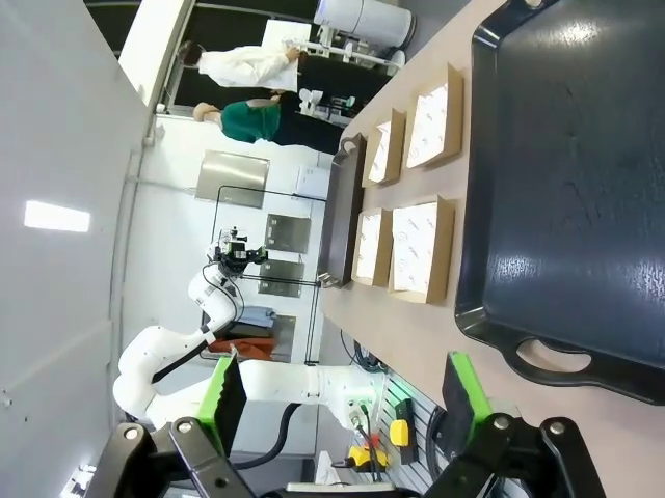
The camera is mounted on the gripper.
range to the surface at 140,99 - 11.4 feet
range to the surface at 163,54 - 11.4 feet
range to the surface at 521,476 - 0.3 feet
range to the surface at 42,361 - 6.8 feet
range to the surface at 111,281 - 11.5 feet
